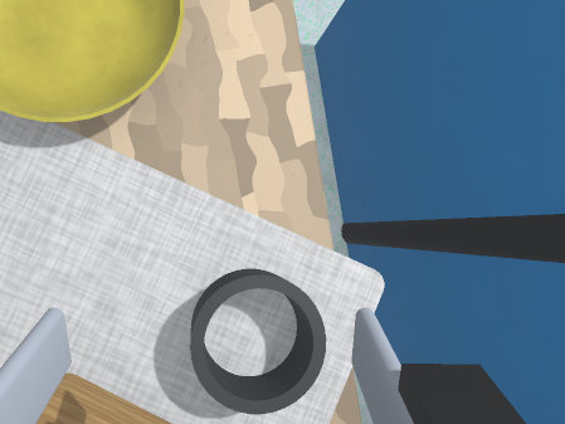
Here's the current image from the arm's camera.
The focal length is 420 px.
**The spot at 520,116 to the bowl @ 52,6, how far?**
20.7 inches

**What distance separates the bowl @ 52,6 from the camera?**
12.3 inches

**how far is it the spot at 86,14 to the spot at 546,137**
19.8 inches

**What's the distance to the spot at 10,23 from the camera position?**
12.0 inches

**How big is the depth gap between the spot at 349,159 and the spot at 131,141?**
30.4 inches

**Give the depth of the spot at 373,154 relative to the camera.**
37.8 inches

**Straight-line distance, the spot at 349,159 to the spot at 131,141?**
32.6 inches

